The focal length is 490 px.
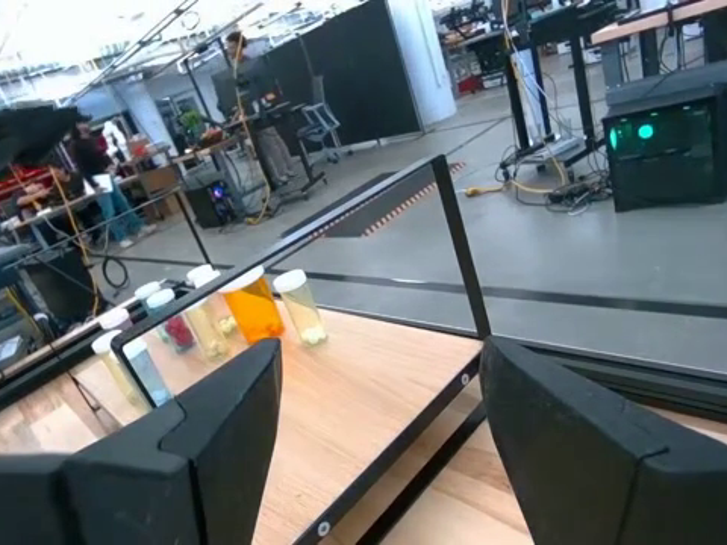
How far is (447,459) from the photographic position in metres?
0.316

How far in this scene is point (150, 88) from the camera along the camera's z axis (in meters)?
4.413

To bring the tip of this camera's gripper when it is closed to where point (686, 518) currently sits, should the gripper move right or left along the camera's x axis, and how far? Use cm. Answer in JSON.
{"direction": "right", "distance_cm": 3.0}

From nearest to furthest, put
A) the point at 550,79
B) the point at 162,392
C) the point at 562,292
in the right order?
1. the point at 162,392
2. the point at 562,292
3. the point at 550,79

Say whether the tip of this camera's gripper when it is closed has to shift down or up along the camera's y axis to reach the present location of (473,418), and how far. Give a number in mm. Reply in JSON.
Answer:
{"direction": "down", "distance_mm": 79}

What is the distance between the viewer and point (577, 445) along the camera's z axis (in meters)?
0.071

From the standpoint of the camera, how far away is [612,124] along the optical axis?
2326mm

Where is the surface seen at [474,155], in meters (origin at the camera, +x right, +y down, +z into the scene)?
(0.861, -0.915, 3.877)

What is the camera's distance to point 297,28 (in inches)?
179.21

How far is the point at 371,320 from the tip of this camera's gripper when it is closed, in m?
0.321

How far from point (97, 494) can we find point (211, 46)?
5.001 metres

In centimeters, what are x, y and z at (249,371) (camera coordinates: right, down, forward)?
(-2.0, 1.7, 8.4)

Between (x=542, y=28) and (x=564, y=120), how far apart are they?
92.1 centimetres

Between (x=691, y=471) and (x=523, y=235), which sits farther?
(x=523, y=235)

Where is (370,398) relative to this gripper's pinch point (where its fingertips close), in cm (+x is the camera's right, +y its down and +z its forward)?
(0.0, 6.5, 21.7)

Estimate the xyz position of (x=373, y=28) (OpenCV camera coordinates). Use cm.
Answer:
(7.9, -211.9, 424.2)

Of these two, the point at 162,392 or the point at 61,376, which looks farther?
the point at 61,376

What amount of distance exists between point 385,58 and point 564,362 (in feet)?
14.550

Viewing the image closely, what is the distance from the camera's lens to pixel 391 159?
4422mm

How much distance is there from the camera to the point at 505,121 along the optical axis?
4.430 m

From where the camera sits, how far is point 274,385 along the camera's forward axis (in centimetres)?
9.5

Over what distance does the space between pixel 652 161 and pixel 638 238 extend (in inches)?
15.84

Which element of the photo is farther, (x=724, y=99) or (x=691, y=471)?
(x=724, y=99)

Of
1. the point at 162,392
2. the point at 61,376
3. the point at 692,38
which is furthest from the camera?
the point at 692,38

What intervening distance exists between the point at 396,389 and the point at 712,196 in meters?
2.471

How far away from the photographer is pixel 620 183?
244.2 centimetres

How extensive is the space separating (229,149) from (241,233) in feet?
2.388
